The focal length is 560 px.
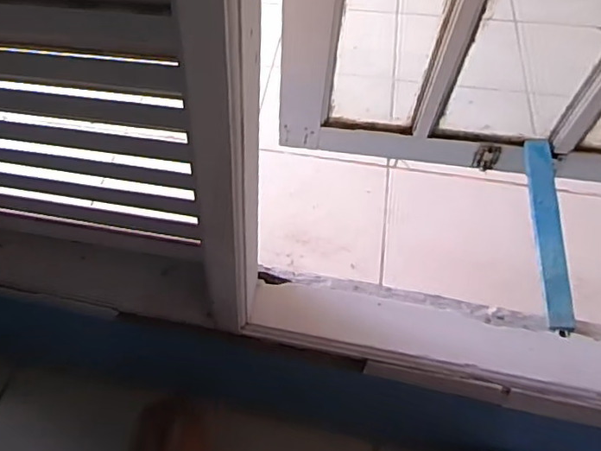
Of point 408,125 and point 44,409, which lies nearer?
point 408,125

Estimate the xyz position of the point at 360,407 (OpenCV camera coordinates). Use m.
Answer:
(0.091, 0.307, 1.023)

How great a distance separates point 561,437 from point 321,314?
0.41m

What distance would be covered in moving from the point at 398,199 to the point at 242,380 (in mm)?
535

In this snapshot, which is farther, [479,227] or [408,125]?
[479,227]

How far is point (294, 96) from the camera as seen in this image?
33.70 inches

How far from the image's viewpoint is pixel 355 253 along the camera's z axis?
123.3 centimetres

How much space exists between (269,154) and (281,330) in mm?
665

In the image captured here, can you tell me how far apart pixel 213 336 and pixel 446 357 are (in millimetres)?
457

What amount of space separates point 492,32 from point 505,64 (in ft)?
0.34

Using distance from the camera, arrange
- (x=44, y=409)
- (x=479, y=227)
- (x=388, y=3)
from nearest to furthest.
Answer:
(x=388, y=3), (x=44, y=409), (x=479, y=227)

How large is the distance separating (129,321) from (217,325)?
397 millimetres

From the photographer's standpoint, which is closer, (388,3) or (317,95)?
(388,3)

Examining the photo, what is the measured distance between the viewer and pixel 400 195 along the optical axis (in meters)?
1.32

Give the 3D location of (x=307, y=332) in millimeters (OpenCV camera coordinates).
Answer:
(3, 143, 791)

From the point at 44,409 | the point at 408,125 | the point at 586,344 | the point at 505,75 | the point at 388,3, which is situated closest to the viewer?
the point at 388,3

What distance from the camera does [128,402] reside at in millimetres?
1061

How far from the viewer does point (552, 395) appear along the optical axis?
2.558 ft

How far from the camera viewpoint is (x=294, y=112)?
0.89 meters

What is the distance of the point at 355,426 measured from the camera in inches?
40.13

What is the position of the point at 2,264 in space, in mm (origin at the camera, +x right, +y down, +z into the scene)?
(-481, 65, 836)

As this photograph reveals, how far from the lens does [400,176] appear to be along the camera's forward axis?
1351 mm

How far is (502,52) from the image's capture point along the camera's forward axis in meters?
1.78
